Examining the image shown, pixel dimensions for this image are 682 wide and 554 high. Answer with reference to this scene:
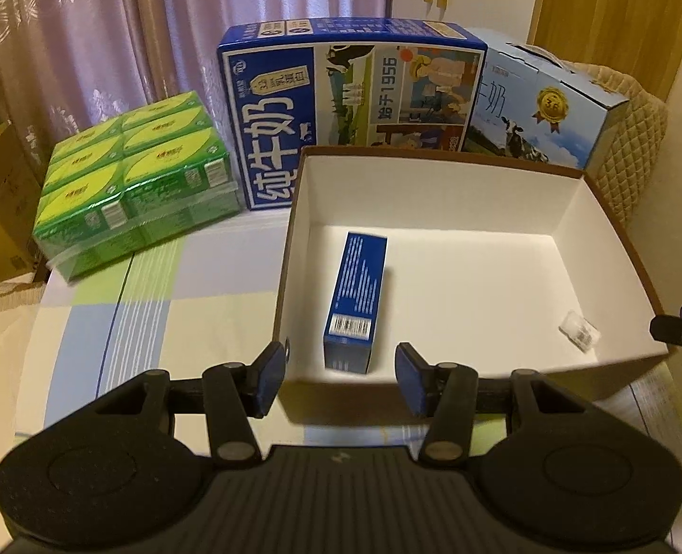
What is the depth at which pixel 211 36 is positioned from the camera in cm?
99.5

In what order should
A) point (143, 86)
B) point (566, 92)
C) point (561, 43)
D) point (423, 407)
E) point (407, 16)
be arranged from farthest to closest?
1. point (143, 86)
2. point (407, 16)
3. point (561, 43)
4. point (566, 92)
5. point (423, 407)

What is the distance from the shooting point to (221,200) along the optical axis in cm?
41.3

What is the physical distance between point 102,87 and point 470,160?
55.14 inches

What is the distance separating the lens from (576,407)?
69 mm

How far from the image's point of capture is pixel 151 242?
0.40 metres

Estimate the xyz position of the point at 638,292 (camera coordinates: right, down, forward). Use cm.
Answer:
(29.5, 1.9, 26.0)

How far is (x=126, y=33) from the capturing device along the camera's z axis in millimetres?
872

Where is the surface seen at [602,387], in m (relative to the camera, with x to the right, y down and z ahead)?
(0.234, 0.102, 0.243)

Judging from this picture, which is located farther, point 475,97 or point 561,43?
point 561,43

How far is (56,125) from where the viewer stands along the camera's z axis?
3.417 ft

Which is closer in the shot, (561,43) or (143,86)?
(561,43)

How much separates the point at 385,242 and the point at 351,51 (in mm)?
193

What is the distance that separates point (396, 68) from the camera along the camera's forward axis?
31.5 centimetres

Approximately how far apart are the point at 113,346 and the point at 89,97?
129.2cm

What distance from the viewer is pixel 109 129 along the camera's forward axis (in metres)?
0.42

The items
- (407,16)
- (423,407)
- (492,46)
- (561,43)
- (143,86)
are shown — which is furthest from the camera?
(143,86)

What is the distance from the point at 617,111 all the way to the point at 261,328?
501 mm

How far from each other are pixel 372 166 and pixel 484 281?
183 mm

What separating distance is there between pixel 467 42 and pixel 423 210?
0.20 m

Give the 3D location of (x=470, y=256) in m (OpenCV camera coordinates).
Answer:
(0.156, -0.024, 0.410)

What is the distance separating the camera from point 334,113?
0.35m

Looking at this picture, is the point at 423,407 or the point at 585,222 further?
the point at 585,222
